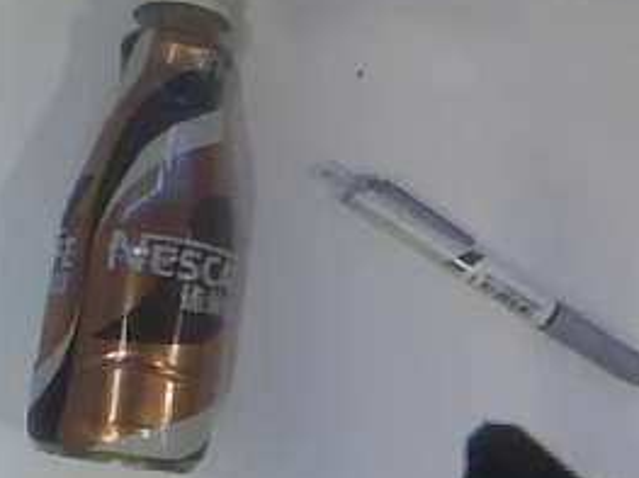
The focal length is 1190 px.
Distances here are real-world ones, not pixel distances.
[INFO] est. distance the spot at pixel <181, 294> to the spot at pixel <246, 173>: 77 mm.
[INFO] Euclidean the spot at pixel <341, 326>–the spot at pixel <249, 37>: 108 mm.
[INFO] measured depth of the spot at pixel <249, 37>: 425 mm.
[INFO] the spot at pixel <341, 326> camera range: 424 mm.
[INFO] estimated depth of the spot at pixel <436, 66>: 441 mm.
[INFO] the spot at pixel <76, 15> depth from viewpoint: 410 mm.
